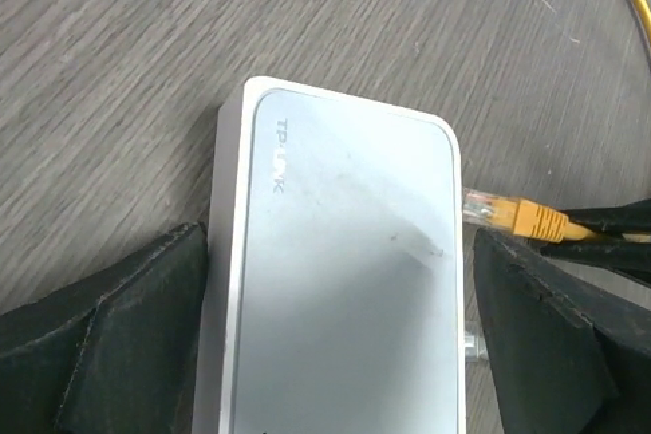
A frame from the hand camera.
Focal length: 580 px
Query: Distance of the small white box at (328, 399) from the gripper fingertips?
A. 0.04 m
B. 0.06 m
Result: A
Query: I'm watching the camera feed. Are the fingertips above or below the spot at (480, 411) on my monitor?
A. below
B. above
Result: B
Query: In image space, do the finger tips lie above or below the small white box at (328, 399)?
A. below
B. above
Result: B
